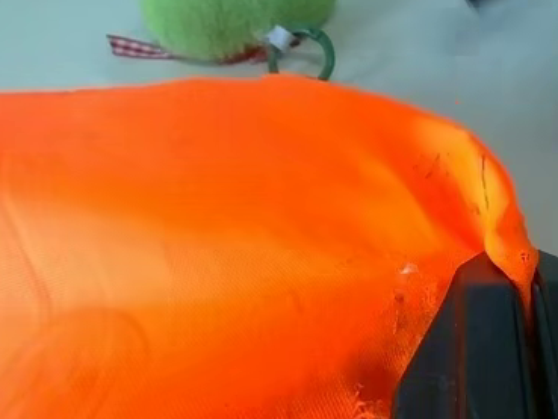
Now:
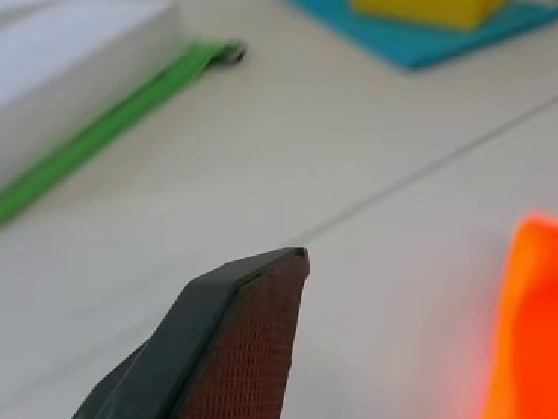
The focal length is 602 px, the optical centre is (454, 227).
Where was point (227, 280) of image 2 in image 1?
on the gripper
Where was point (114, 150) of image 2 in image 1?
out of view
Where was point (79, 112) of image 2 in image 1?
out of view
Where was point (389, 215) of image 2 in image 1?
out of view
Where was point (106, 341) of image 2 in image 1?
out of view
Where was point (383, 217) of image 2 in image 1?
out of view
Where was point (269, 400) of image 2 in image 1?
on the gripper
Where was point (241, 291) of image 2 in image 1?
on the gripper
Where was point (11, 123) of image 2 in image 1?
out of view
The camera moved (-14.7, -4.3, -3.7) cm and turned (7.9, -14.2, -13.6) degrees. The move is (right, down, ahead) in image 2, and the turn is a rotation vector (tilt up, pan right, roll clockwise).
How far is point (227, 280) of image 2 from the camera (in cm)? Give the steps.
Match in image 1: it moves with the camera, so can't triangulate
Estimated depth ≈ 7.7 cm
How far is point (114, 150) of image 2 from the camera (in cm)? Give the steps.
Match in image 1: out of view, so can't triangulate
Estimated depth ≈ 31.4 cm
